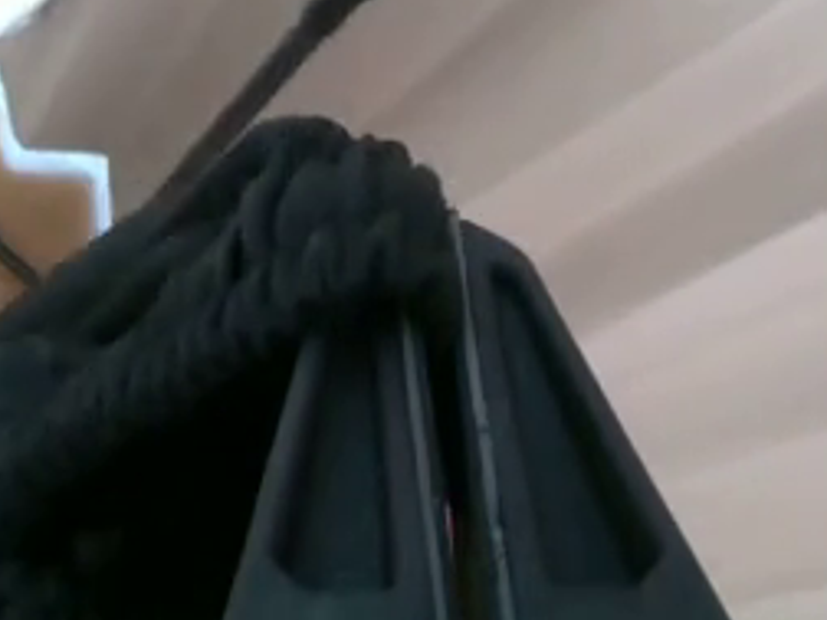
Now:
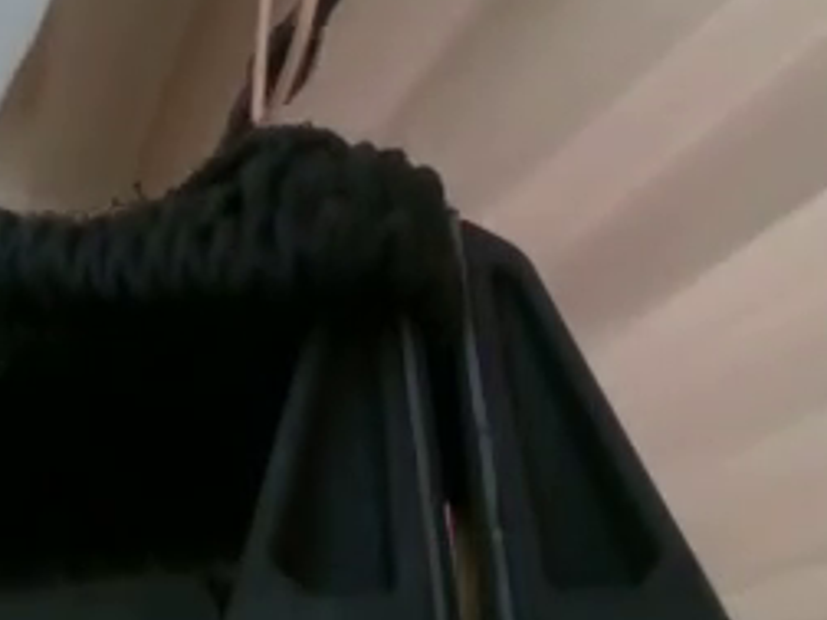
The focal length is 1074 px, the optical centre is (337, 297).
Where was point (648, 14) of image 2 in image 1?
[710, 1]
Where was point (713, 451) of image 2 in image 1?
[679, 457]
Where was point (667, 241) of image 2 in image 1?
[680, 233]
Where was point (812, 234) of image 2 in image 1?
[821, 245]
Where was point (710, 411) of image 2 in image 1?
[684, 416]
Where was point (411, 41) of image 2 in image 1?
out of view
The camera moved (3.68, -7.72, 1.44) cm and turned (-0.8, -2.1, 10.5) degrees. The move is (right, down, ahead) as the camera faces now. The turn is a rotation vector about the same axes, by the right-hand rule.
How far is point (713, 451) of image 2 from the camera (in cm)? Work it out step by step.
In image 1: (679, 457)
Lens distortion: small
With the camera's turn undone = (679, 457) rotated by (0.8, 2.1, -10.5) degrees = (745, 374)
Parallax in y = 374 - 451 = -77 px
Pixels from centre = 374 - 297 = 77 px
Depth = (focal length * move down - pixels from centre * move ahead) / parallax = (1074 * (-7.72) - 77 * 1.44) / (-77) = (-8291.28 - 110.88) / (-77) = -8402.16 / (-77) = 109.1 cm
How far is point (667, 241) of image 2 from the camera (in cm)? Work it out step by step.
In image 1: (680, 233)
Lens distortion: small
With the camera's turn undone = (680, 233) rotated by (0.8, 2.1, -10.5) degrees = (705, 151)
Parallax in y = 151 - 241 = -90 px
Pixels from centre = 151 - 297 = -146 px
Depth = (focal length * move down - pixels from centre * move ahead) / parallax = (1074 * (-7.72) - (-146) * 1.44) / (-90) = (-8291.28 - (-210.24)) / (-90) = -8081.04 / (-90) = 89.8 cm
